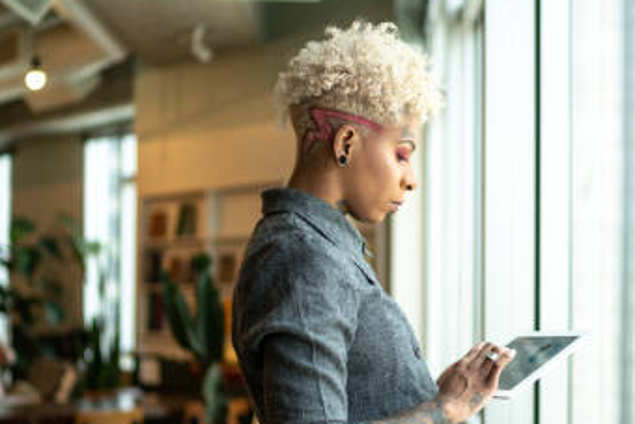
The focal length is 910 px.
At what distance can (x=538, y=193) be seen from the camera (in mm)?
2131

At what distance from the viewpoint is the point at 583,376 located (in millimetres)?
2044

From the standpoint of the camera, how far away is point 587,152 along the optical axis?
6.79ft

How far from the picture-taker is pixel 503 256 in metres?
2.30

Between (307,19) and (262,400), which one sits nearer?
(262,400)

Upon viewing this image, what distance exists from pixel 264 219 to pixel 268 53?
20.4 feet

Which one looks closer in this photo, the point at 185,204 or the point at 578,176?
the point at 578,176

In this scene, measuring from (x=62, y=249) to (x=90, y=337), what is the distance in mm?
3651

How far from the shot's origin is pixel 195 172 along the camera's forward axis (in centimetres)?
804

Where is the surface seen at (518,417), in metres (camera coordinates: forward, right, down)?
(2.19, 0.49, 0.51)

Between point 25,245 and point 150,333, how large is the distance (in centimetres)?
336

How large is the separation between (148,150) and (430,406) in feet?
24.9

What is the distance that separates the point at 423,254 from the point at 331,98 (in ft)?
13.2

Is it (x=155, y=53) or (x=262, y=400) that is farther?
(x=155, y=53)

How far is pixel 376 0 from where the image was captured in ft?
21.4

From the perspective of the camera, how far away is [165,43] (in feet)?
25.3

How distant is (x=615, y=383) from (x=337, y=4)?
209 inches

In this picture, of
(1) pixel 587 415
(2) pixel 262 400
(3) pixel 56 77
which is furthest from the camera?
(3) pixel 56 77

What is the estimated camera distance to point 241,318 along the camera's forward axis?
1302 millimetres

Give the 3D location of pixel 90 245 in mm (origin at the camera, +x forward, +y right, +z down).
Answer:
(10389, -2492, 377)

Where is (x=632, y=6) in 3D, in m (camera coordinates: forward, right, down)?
(1.53, 0.54, -0.36)

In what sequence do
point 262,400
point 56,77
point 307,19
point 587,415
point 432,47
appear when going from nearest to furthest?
point 262,400
point 587,415
point 432,47
point 307,19
point 56,77

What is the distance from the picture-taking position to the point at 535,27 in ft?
7.39
